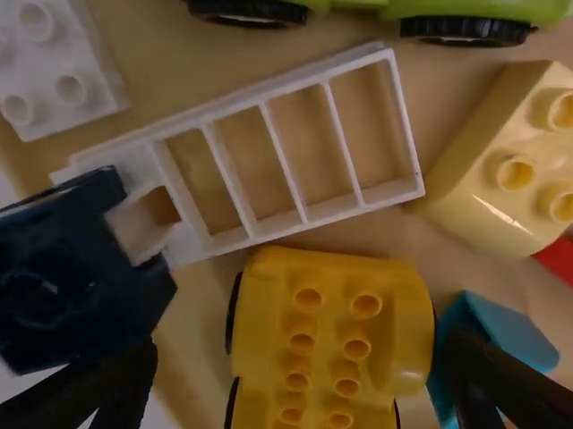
<question>Suppose the teal block near 510,331 gets carried past the white block near 54,54 to its far side. Would it go left or right across the image?</question>
<answer>Left</answer>
<question>Suppose you tipped the photo onto its side so its top edge faced right. Which of the pale yellow block near 479,170 or the white block near 54,54 would sit nearer the right edge?</question>
<answer>The white block</answer>
<question>If this photo were printed on thin paper and viewed through the back against a light, would the teal block near 510,331 appear to the left or right of the white block near 54,54?</question>
<answer>Left</answer>
<question>If the pale yellow block near 479,170 slid a bit rightward in the camera's view, would the room between it and the gripper become smaller or larger?</question>
<answer>Larger</answer>
